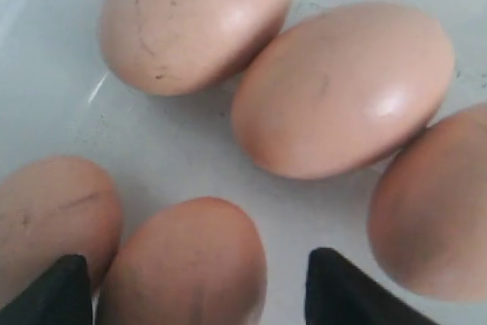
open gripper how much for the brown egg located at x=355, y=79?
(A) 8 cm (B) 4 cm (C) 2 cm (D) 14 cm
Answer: B
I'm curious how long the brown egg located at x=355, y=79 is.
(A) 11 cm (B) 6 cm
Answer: B
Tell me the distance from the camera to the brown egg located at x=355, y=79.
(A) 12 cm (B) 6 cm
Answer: A
